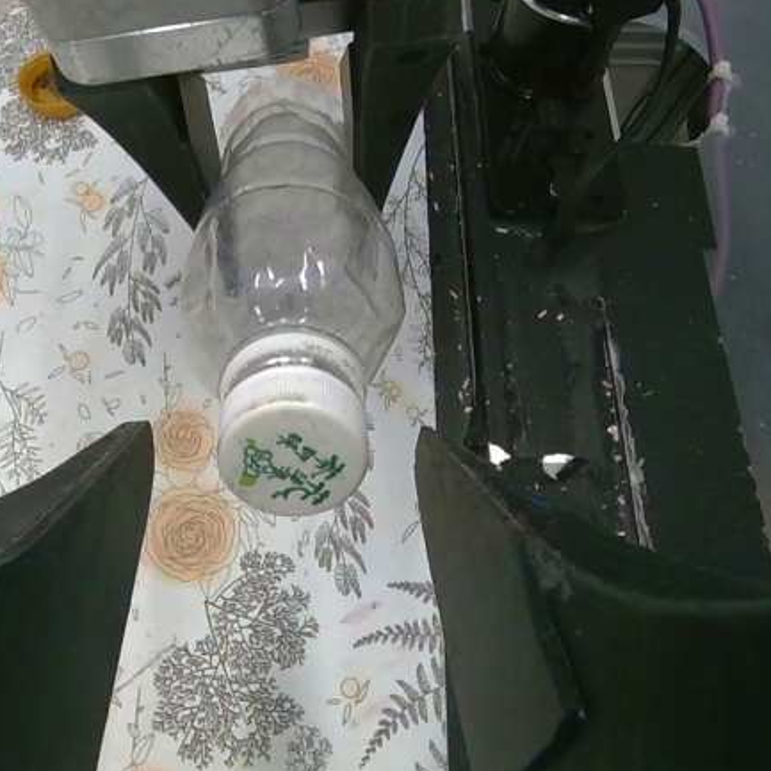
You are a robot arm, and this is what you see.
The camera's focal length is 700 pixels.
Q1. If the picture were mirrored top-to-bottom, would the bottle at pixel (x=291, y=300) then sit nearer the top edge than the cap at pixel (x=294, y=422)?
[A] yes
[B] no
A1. [B]

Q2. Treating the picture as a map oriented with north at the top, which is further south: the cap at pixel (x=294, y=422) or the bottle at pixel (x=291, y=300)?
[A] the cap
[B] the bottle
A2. [A]

